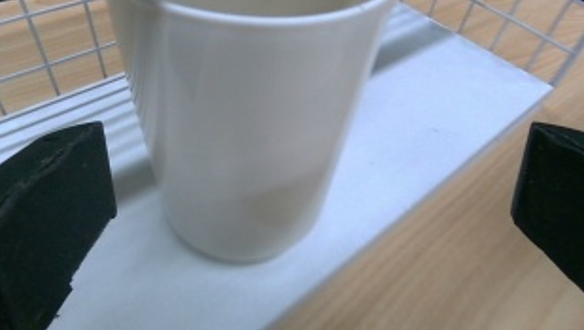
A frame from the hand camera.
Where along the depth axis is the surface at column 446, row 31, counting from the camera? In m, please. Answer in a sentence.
Looking through the camera, the surface at column 446, row 31 is about 0.282m away.
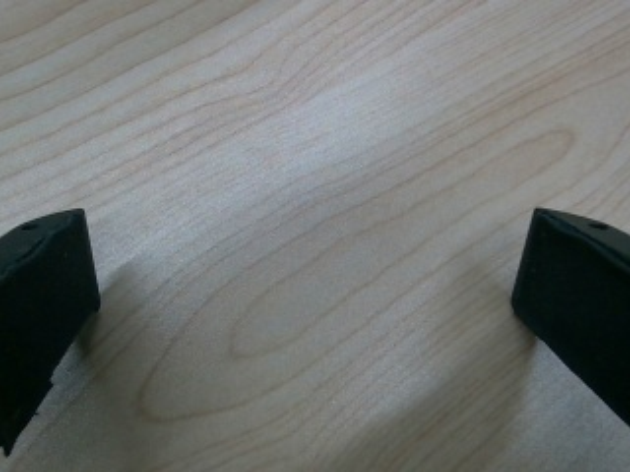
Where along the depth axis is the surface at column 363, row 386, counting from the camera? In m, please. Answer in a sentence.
Looking through the camera, the surface at column 363, row 386 is about 0.090m away.
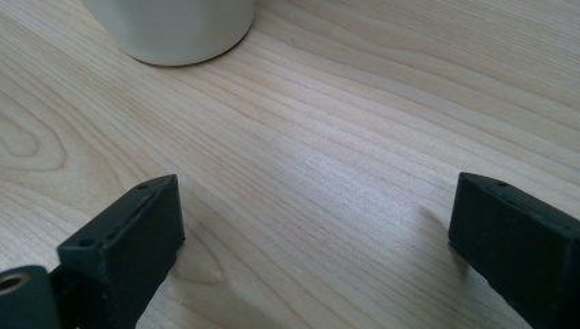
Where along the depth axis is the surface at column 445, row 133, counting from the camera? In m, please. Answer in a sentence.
Looking through the camera, the surface at column 445, row 133 is about 0.117m away.
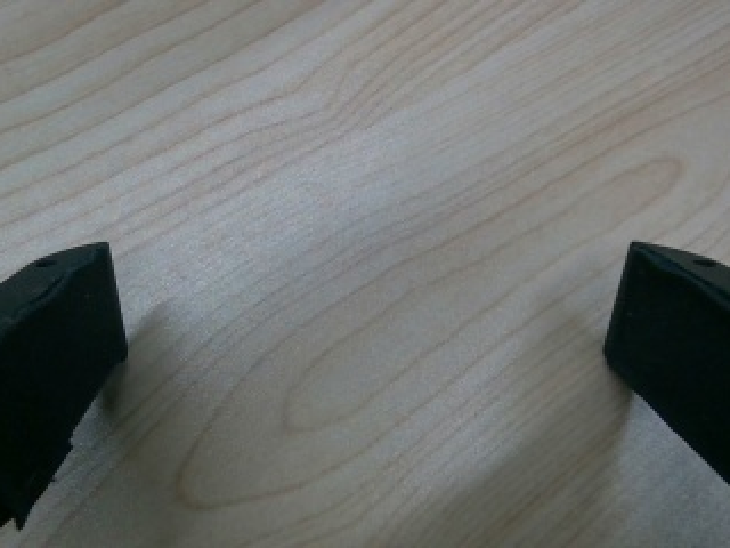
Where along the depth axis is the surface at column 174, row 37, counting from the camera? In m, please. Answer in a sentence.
Looking through the camera, the surface at column 174, row 37 is about 0.122m away.
